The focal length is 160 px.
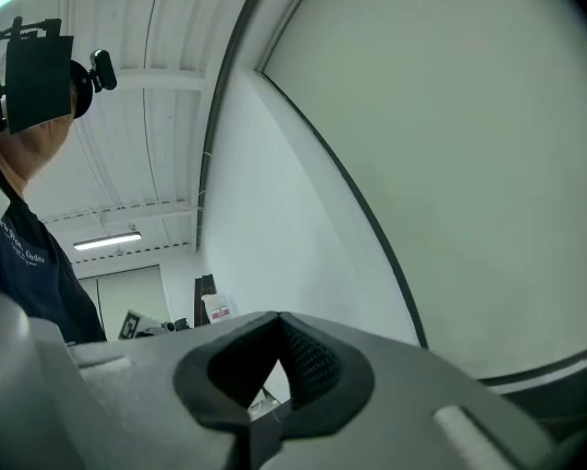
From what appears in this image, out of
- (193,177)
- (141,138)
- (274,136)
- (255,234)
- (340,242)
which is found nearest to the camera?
(340,242)

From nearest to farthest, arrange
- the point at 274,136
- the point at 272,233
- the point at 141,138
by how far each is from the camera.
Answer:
the point at 274,136
the point at 272,233
the point at 141,138

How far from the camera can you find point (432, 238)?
1.270 feet

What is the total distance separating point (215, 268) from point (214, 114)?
1870mm

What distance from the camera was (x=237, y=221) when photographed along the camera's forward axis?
1119 mm

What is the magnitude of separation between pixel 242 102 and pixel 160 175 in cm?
154.4

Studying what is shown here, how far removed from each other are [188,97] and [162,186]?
1.24 meters

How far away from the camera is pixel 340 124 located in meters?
0.54

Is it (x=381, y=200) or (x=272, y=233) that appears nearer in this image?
(x=381, y=200)

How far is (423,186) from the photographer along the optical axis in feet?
1.26

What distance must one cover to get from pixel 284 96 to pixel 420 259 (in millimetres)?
965

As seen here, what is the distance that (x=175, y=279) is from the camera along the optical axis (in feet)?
10.31

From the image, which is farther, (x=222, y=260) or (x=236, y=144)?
(x=222, y=260)

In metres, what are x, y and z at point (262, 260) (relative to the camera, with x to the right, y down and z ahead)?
(-0.171, 0.142, 0.891)

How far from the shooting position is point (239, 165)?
3.142 feet

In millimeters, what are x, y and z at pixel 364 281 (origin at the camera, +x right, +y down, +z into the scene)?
(200, 129, 438)

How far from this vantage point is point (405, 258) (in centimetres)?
45.5

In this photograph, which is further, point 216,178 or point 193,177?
point 193,177

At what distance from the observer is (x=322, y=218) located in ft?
1.66

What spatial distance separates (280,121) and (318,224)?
46.6 centimetres

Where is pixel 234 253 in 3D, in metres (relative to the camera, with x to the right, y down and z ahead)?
(-0.487, 0.150, 1.294)

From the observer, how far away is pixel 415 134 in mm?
367

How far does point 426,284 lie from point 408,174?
32.1cm
